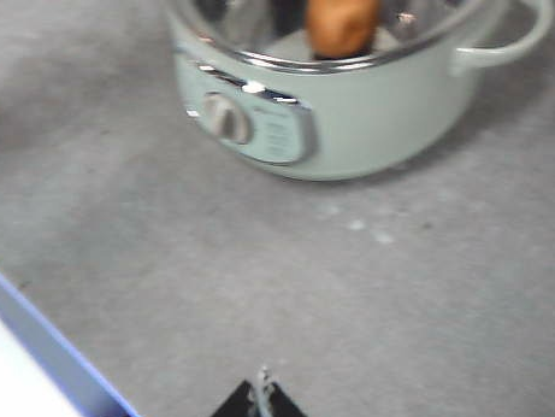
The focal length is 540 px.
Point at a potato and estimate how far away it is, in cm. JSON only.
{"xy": [341, 27], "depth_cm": 39.3}
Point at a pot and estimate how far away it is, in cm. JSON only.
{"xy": [350, 115], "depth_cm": 35.9}
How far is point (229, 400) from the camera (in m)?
0.116
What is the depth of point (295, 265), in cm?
42.7
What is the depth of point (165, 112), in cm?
50.1
